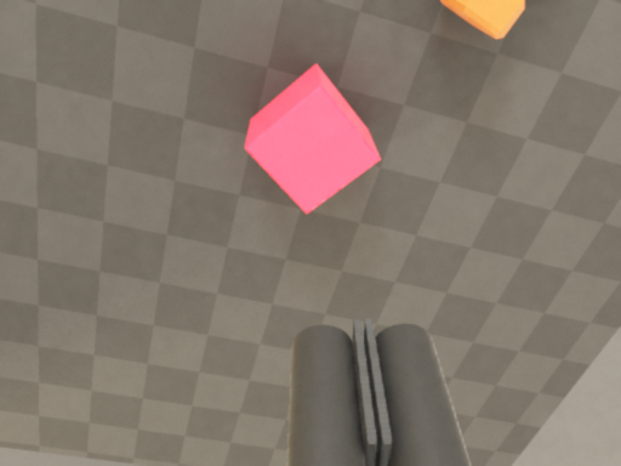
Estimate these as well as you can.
What distance separates the block at column 311, row 140 from point column 531, row 55 in cm? Digits only. 11.4
What distance separates point column 596, row 69 from point column 420, row 9 in cm? Digits only. 9.1
What distance separates point column 502, row 311 from point column 370, row 118 in cm? Digits only. 15.4
